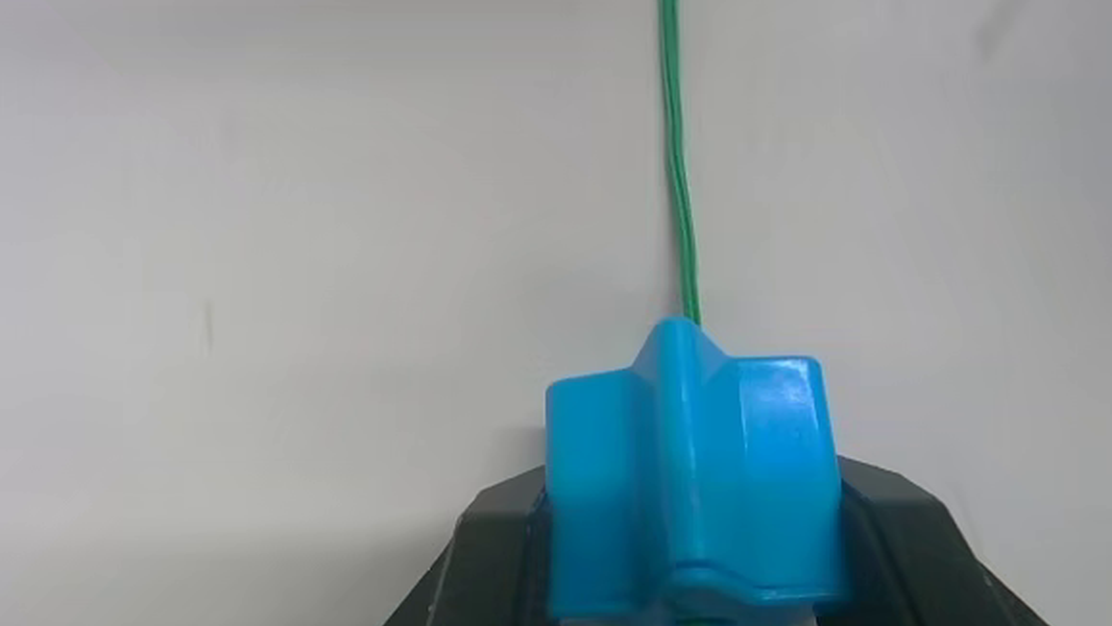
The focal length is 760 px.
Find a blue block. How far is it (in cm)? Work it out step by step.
Pixel: (694, 479)
Edge pixels: (681, 318), (699, 619)
Span in pixels = √((699 − 681)² + (619 − 318)²) = 302 px
Real span ≈ 3.2 cm
Depth = focal length × real span ÷ span in pixels = 760 × 3.2 ÷ 302 = 8.1 cm
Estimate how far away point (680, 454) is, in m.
0.07
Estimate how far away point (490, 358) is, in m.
0.11
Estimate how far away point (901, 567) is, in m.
0.07
